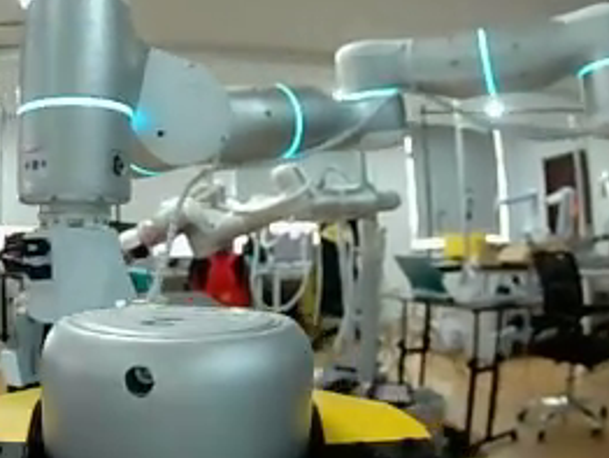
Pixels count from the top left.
Is it more than 7m from the camera to the spot at (182, 10)?
A. Yes
B. No
Answer: B. No
Say which is nearer to the lens: the spot at (310, 26) or the spot at (66, 112).
A. the spot at (310, 26)
B. the spot at (66, 112)
Answer: B. the spot at (66, 112)
What's the range from the camera to the spot at (572, 177)?
A. 5.23m
B. 8.05m
Answer: A. 5.23m
What is the Euclidean distance between the spot at (310, 26) and the spot at (12, 40)?
A. 1.31m
B. 2.39m
Answer: B. 2.39m
From the camera, how far is the spot at (526, 112)?
A. 8.73m
B. 4.83m
C. 15.79m
Answer: B. 4.83m
camera to the spot at (510, 298) distance pls
A. 1.37m
B. 2.11m
Answer: B. 2.11m
How far does the spot at (12, 40) lie from the point of view of this shot?
A. 5.74m
B. 3.17m
Answer: B. 3.17m
I'm wondering how far the spot at (510, 298) is from the spot at (66, 112).
A. 4.46m
B. 3.10m
C. 1.49m
D. 2.15m
Answer: D. 2.15m
